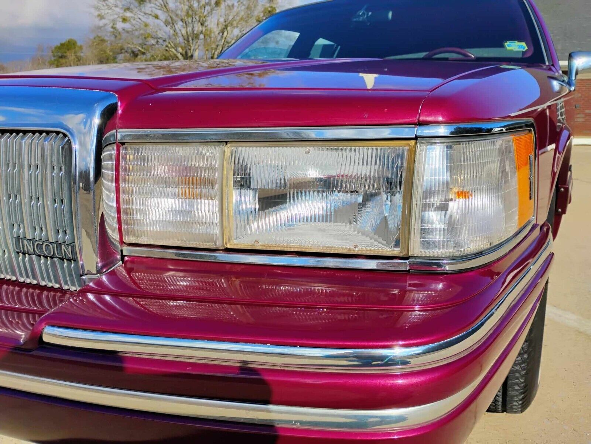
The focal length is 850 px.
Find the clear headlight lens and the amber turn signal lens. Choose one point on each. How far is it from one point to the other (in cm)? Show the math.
Clear headlight lens: pixel (324, 196), depth ~ 125.6 cm
Amber turn signal lens: pixel (525, 176), depth ~ 136.9 cm
Gap across the image ~ 32.8 cm
Depth gap = 136.9 - 125.6 = 11.3 cm
Total distance = sqrt(gap across the image**2 + depth gap**2) = sqrt(32.8**2 + 11.3**2) = 34.7 cm
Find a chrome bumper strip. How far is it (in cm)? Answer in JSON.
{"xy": [298, 352], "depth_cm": 111.5}
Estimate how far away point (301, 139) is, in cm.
122.1
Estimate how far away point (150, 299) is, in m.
1.217
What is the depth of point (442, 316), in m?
1.138
